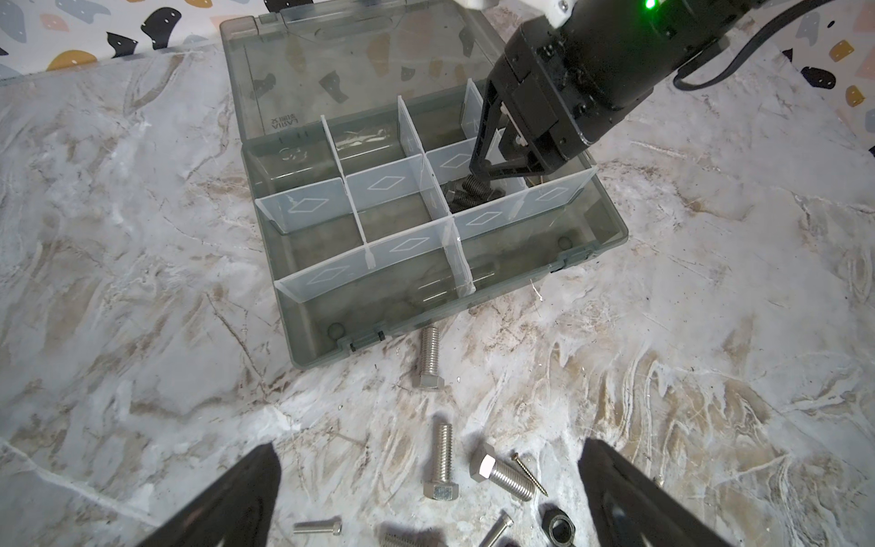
**If this photo were rotated 180 degrees, which would then sit nearer the bottom edge, the shiny silver hex-head bolt located at column 487, row 468 or the silver screw located at column 429, row 380?
[A] the silver screw
[B] the shiny silver hex-head bolt**
A

**If you spun the picture half a turn, which of the shiny silver hex-head bolt located at column 487, row 468 or the silver screw located at column 429, row 380 would sit higher in the frame?
[A] the silver screw
[B] the shiny silver hex-head bolt**
B

